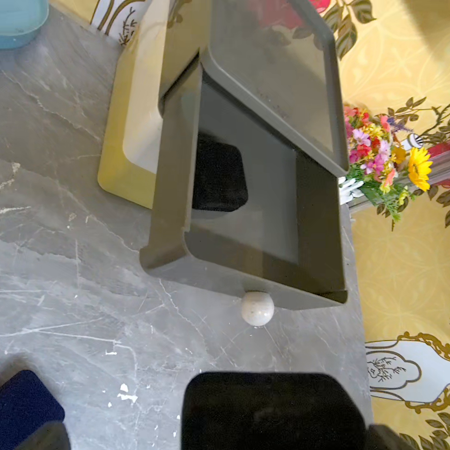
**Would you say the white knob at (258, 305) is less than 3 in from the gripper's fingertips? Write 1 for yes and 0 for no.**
0

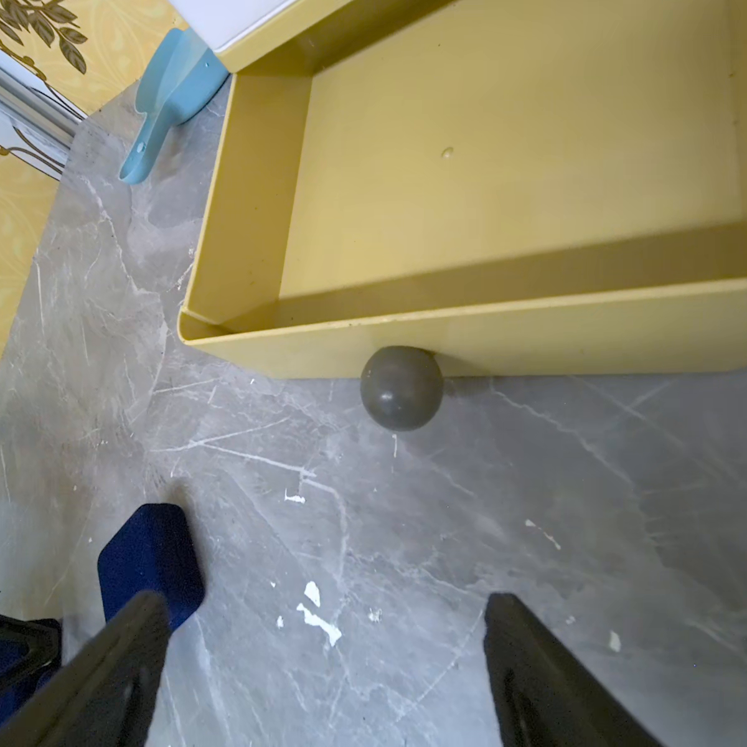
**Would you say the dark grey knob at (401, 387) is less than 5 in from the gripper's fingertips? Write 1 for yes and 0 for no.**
1

